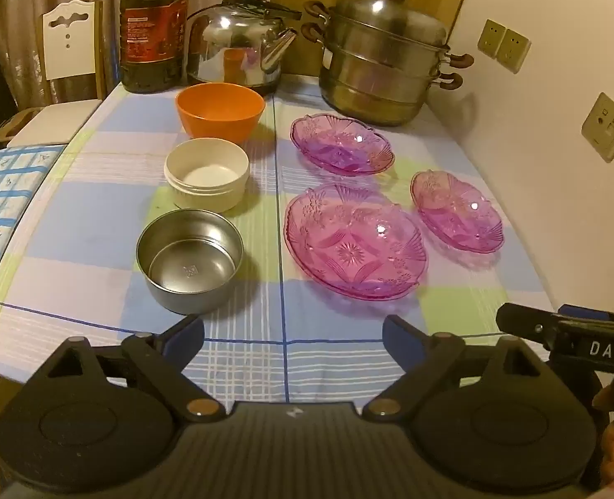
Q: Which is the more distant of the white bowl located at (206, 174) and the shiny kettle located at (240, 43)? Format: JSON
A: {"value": "shiny kettle"}
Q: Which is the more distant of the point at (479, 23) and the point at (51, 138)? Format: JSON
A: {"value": "point at (51, 138)"}
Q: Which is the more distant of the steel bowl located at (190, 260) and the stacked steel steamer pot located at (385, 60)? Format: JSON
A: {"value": "stacked steel steamer pot"}
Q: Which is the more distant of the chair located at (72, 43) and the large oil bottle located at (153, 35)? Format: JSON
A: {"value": "chair"}
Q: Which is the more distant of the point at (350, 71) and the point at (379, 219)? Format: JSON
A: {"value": "point at (350, 71)"}
